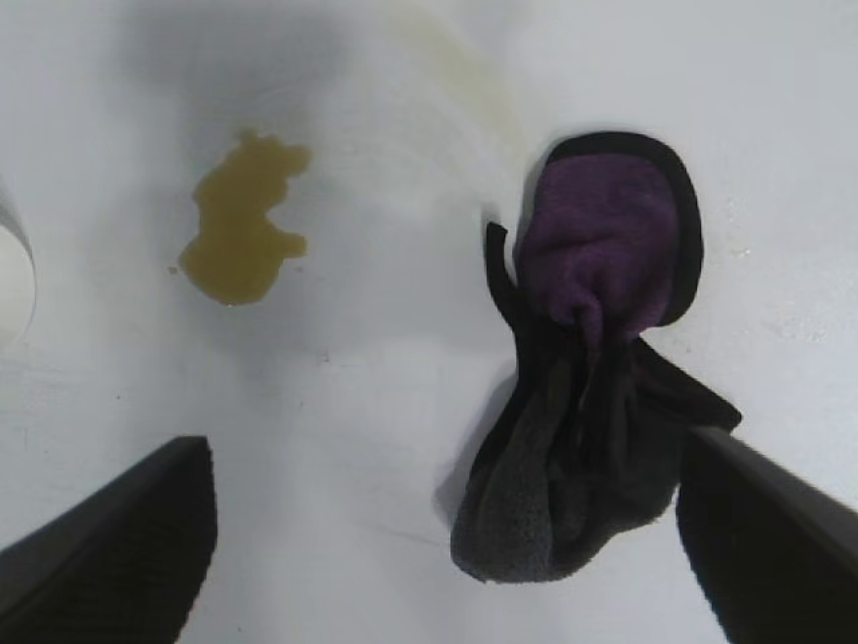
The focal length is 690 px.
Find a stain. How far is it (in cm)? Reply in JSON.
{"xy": [233, 260], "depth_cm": 29.5}
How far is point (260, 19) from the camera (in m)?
0.288
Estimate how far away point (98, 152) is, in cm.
30.7
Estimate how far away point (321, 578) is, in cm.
29.1
